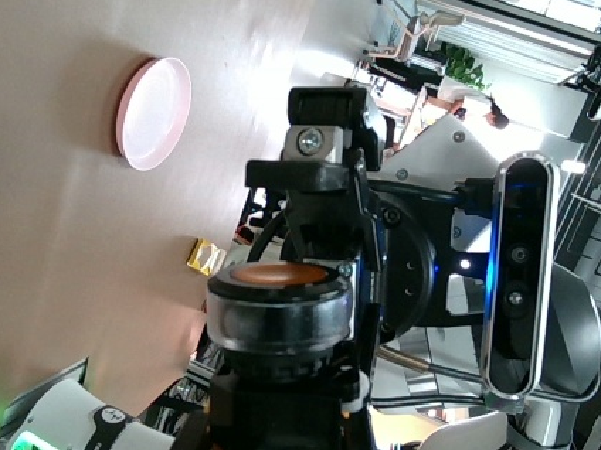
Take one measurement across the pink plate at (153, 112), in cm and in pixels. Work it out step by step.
Real span ~ 18.2 cm
Opposite edges: (134, 168), (171, 58)
Apparent span = sqrt((171 - 134)**2 + (168 - 58)**2) = 116 px
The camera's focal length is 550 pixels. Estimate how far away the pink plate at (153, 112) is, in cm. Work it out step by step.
Distance from the camera = focal length * real span / apparent span = 550 * 18.2 / 116 = 86.3 cm
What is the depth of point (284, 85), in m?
1.45
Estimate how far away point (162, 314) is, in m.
1.26
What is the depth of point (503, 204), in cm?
22.0
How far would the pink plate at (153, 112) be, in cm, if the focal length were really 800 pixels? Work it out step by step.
Distance from the camera = focal length * real span / apparent span = 800 * 18.2 / 116 = 125.5 cm
